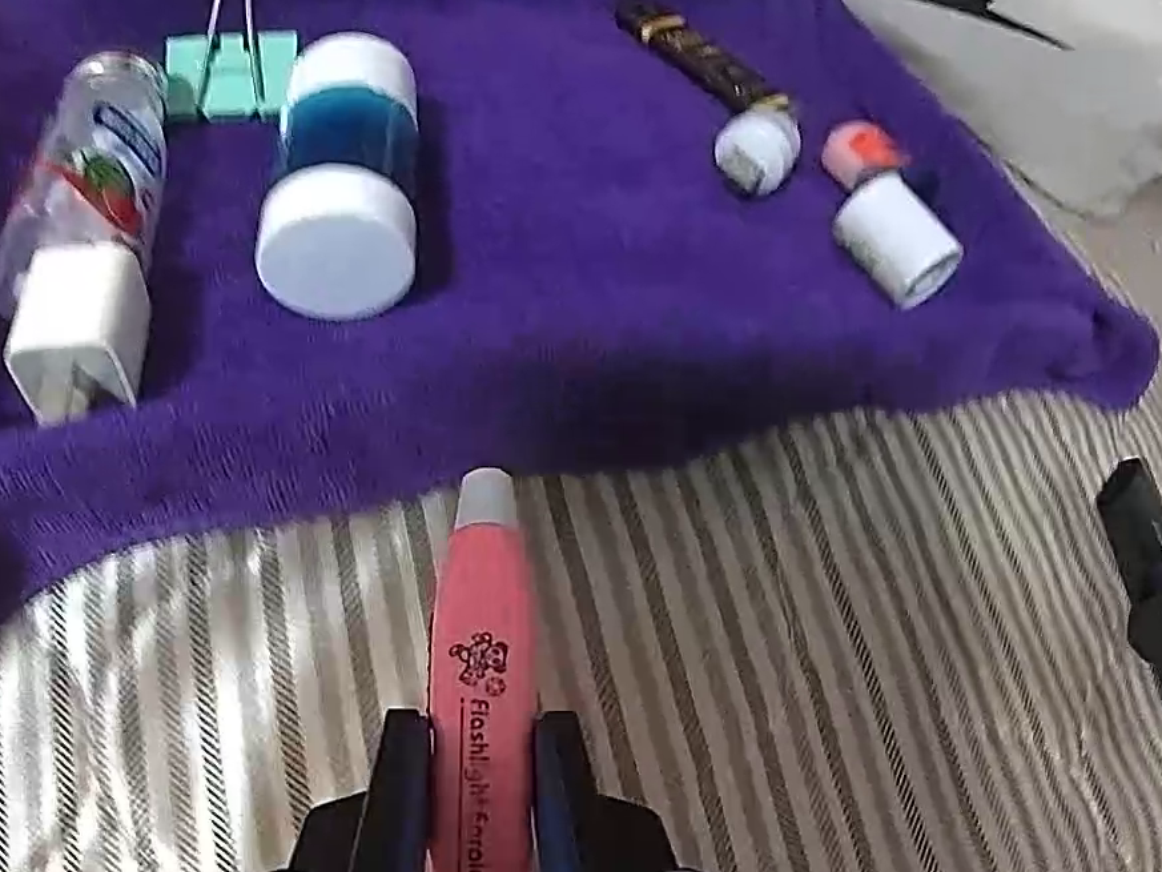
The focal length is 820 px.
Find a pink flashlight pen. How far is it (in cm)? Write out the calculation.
Pixel: (482, 666)
Endpoints: (434, 749), (531, 749)
Apparent size = 531 - 434 = 97 px
Physical size ≈ 1.4 cm
Depth = focal length * physical size / apparent size = 820 * 1.4 / 97 = 11.8 cm
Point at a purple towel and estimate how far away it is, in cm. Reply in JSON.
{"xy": [557, 349], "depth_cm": 15.2}
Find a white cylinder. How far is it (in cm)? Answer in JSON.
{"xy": [889, 229], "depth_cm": 20.4}
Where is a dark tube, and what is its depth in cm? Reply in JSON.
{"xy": [691, 51], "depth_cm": 25.5}
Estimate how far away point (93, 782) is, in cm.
14.1
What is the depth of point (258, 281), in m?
0.192
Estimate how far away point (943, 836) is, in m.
0.155
